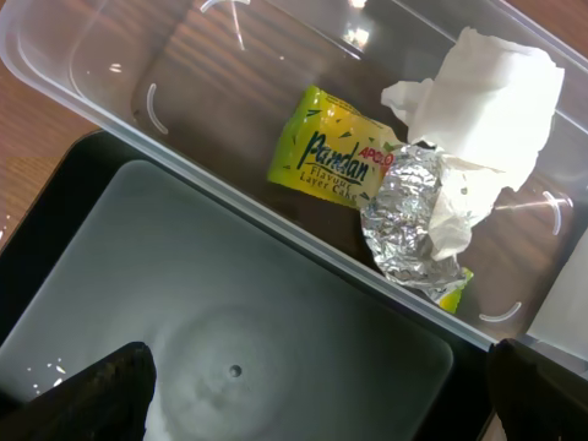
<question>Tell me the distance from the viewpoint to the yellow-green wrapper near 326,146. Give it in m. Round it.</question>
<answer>0.22 m</answer>
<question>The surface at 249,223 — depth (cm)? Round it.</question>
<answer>25 cm</answer>
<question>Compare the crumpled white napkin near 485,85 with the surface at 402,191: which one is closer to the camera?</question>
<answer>The crumpled white napkin near 485,85</answer>
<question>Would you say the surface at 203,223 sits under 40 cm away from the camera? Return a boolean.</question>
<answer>True</answer>
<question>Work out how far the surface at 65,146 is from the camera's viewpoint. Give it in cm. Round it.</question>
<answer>25 cm</answer>
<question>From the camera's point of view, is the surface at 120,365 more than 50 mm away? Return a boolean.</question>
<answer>True</answer>
